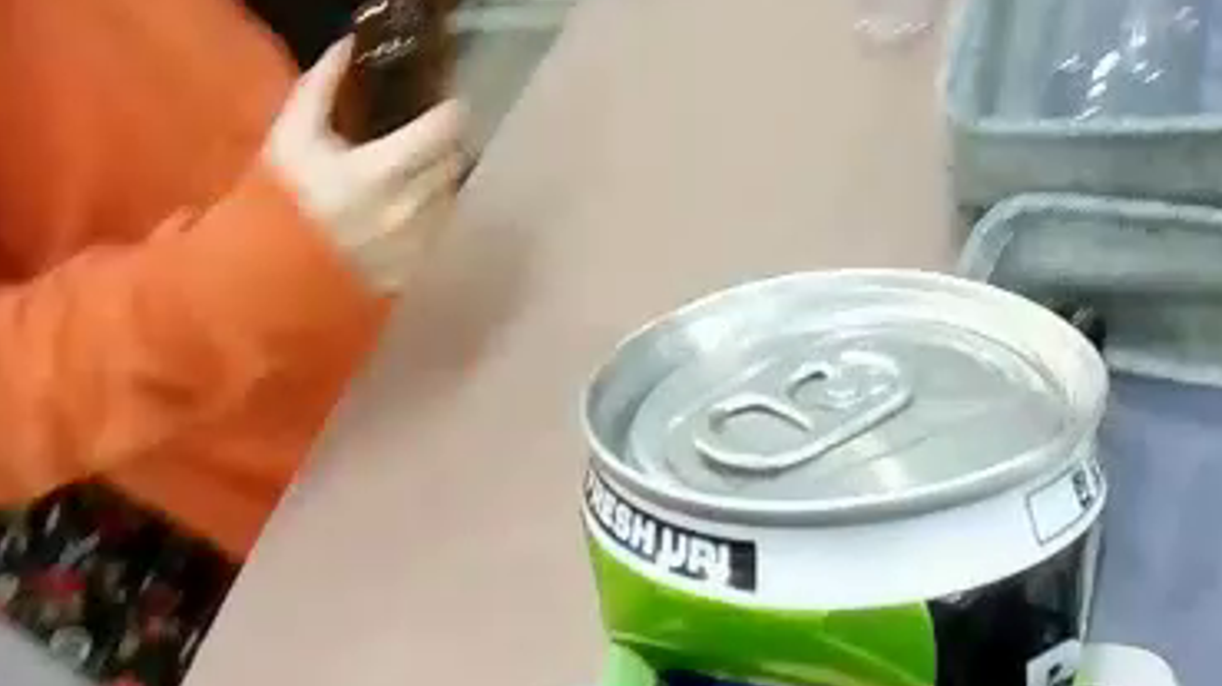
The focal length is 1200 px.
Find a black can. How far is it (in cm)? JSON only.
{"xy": [842, 538], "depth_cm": 9.9}
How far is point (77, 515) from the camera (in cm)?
81.8
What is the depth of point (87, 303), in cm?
49.5
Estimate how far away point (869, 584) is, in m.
0.098
